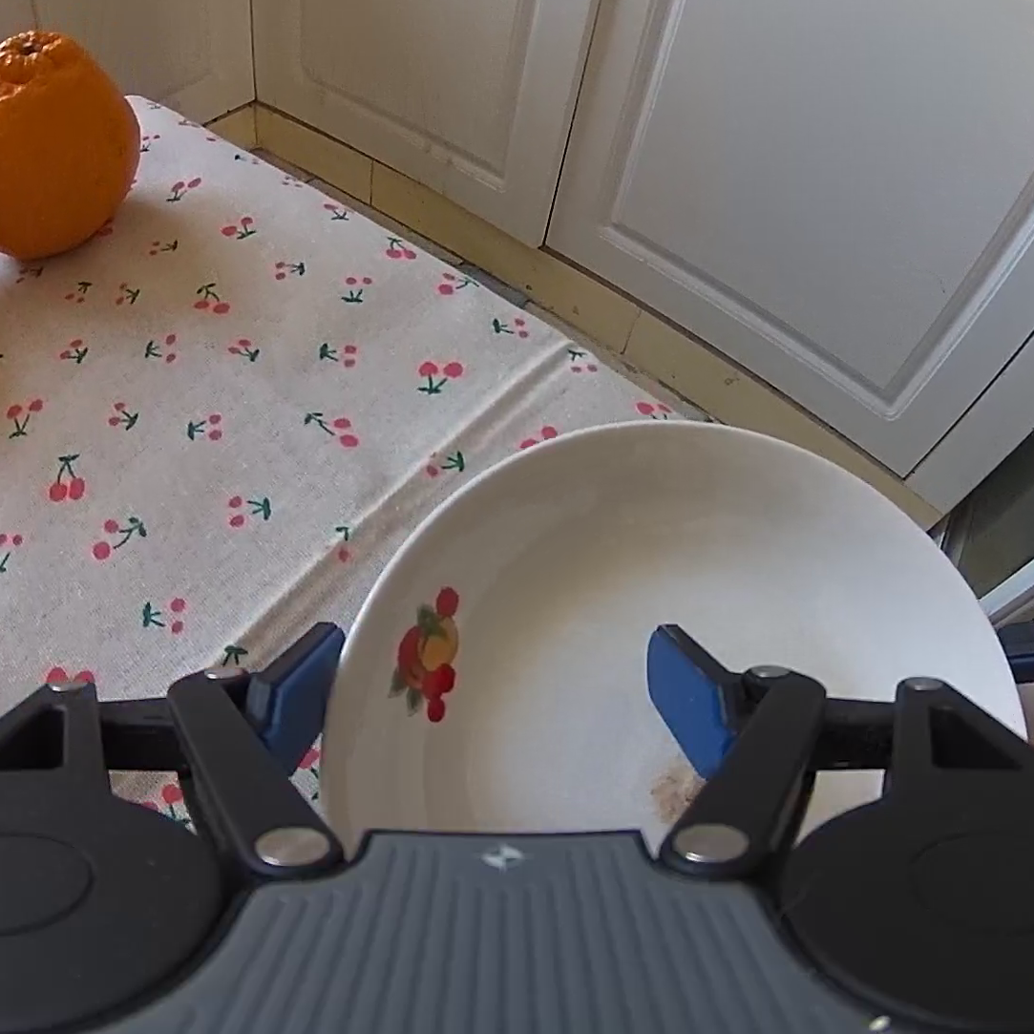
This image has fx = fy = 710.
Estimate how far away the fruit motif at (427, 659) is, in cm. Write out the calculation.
True span ~ 2.7 cm
Edges: (417, 710), (443, 588)
Apparent span = sqrt((443 - 417)**2 + (710 - 588)**2) = 125 px
Depth = focal length * true span / apparent span = 710 * 2.7 / 125 = 15.3 cm
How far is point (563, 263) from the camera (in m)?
0.971
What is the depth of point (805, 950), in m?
0.045
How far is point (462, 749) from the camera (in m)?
0.148
